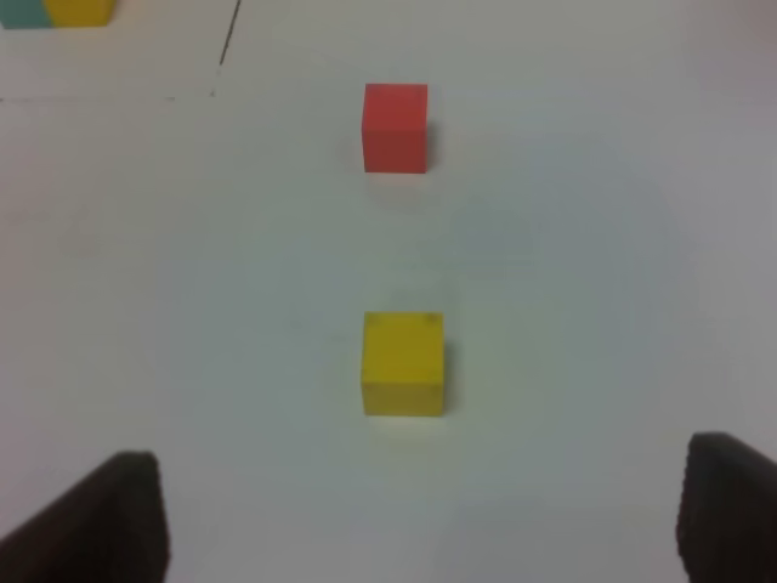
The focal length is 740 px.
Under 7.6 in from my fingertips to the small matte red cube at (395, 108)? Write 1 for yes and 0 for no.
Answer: 0
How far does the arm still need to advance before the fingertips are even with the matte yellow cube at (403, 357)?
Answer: That'd be 8.5 in.
